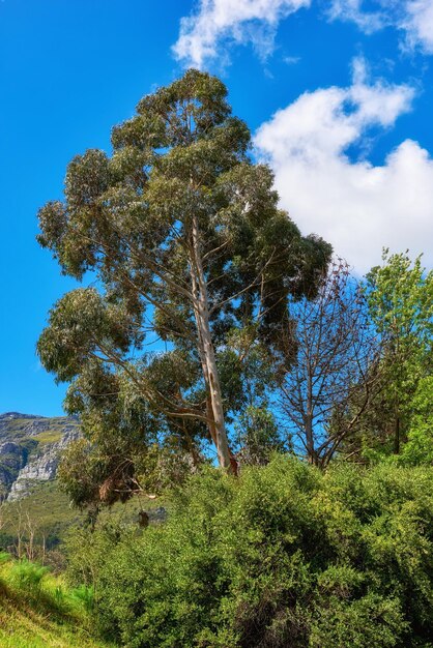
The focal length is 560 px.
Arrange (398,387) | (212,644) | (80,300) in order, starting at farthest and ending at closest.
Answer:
(398,387) > (80,300) > (212,644)

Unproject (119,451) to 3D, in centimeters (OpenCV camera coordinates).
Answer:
(-320, 423, 1847)

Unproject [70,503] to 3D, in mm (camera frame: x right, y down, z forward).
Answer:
(-5092, 6288, 19562)

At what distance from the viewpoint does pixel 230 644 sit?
7957 mm

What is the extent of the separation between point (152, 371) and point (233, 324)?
4460 mm

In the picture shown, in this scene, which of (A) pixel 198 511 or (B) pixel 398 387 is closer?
(A) pixel 198 511

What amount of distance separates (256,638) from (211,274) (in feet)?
43.0

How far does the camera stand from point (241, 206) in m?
17.0

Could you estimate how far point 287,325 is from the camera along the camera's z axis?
18.4 metres

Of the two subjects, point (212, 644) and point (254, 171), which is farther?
point (254, 171)

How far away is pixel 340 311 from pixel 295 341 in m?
1.55

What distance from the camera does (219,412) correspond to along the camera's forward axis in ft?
50.3

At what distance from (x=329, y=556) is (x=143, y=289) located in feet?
38.0

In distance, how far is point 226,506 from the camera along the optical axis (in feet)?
31.9

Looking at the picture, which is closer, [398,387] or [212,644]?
[212,644]

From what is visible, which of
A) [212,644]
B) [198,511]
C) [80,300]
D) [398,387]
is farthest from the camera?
[398,387]

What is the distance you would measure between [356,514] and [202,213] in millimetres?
10517

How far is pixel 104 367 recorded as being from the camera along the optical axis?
17281 mm

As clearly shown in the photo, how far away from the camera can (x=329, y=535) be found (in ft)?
29.2

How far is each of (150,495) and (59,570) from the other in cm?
355

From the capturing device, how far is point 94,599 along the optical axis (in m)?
10.2

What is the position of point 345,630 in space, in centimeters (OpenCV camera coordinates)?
(180, 429, 782)

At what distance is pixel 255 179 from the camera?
17.0 metres
